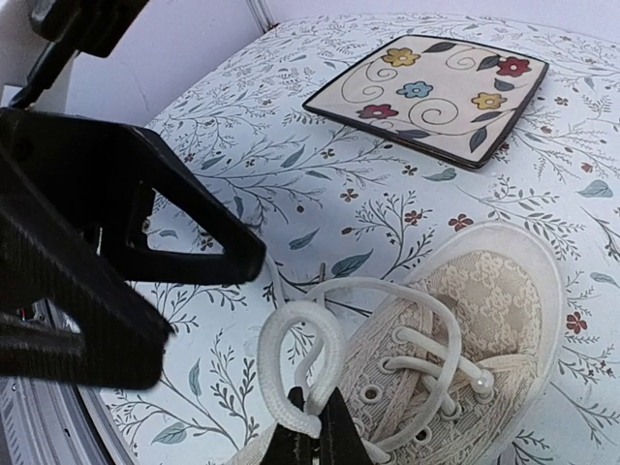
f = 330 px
[request] Locate the square floral plate with one point. (Use "skip" if it's out of view.)
[reply] (431, 97)
[request] Let me know the depth of the point at (596, 174). (in inches) A rough figure will do.
[reply] 8
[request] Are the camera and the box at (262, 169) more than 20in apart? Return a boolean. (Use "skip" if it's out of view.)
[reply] skip
[request] Which one's further back, the point at (476, 446) or the point at (534, 23)?
[reply] point at (534, 23)
